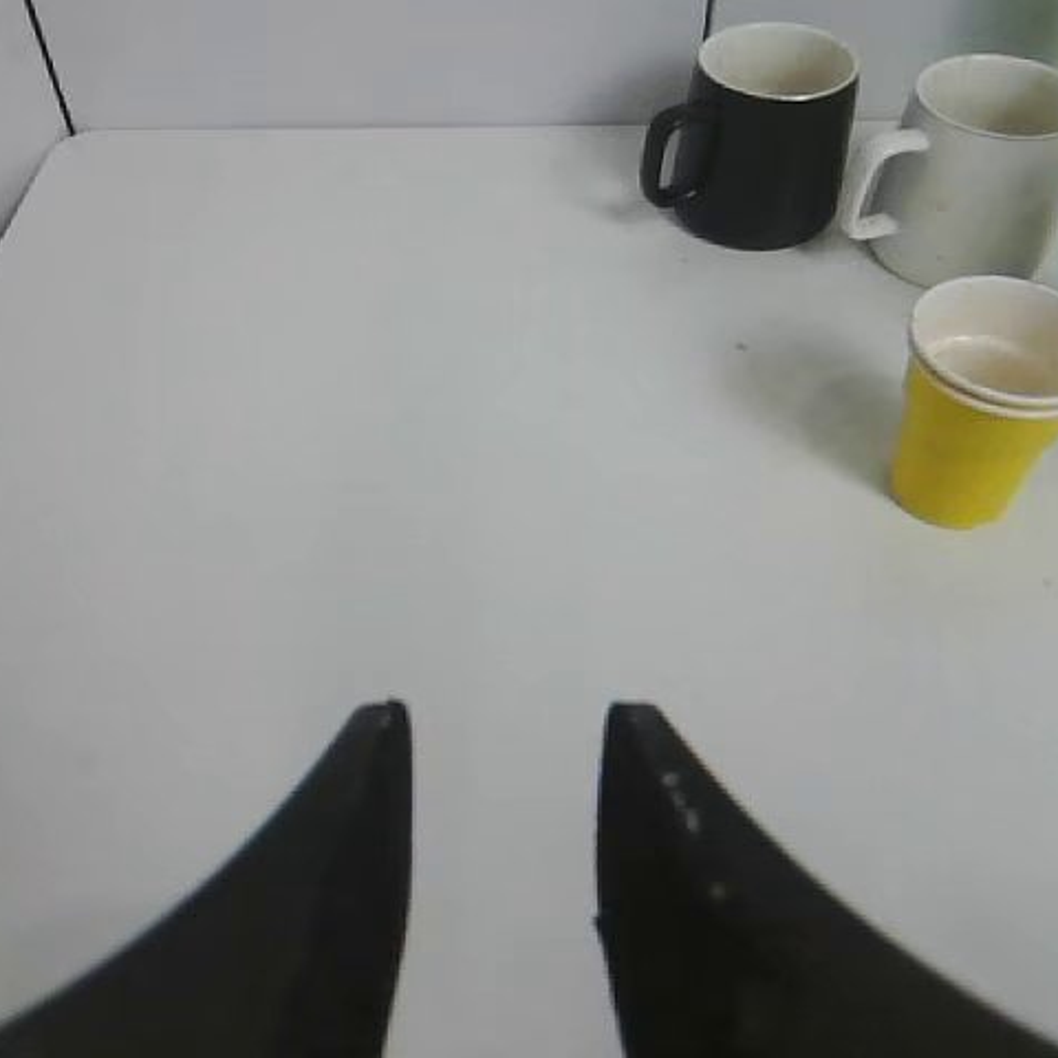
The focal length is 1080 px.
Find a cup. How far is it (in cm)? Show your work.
Position in the image: (765, 120)
Edges: (655, 117), (845, 149)
Apparent size = √((845 - 655)² + (149 - 117)²) = 193 px
Physical size ≈ 10.1 cm
Depth = focal length × physical size / apparent size = 1080 × 10.1 / 193 = 56.5 cm
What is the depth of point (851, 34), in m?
0.647
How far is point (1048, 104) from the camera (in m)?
0.541
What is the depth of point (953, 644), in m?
0.413
